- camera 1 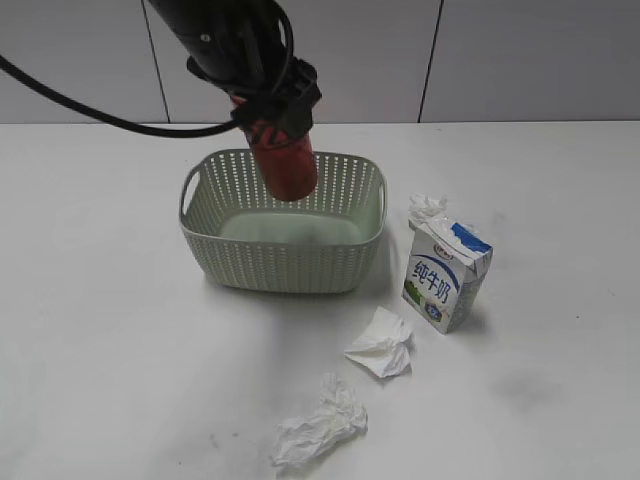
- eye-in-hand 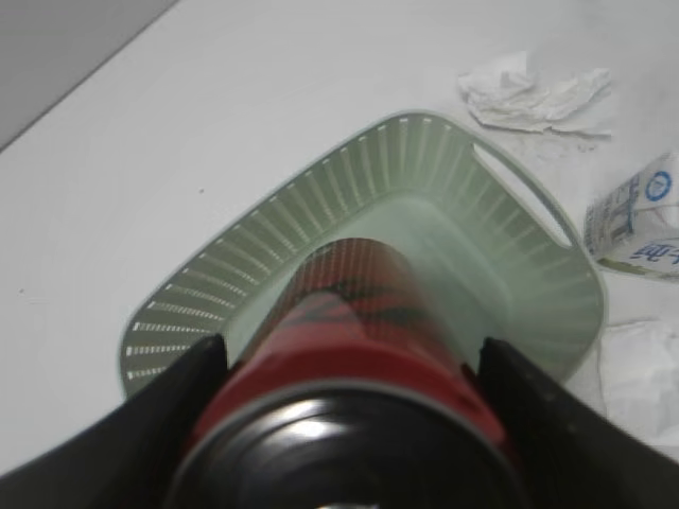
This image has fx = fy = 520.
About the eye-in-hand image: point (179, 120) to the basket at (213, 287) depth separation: 9.7 centimeters
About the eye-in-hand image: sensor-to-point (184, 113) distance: 37.4 centimeters
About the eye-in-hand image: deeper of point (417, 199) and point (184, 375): point (417, 199)
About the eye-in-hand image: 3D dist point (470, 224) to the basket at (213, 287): 14.4 centimeters
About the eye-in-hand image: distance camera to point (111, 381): 33.2 centimeters
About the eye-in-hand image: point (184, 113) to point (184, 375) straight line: 31.0 centimeters
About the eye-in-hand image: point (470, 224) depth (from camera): 28.9 centimeters
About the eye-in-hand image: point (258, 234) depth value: 27.5 centimeters
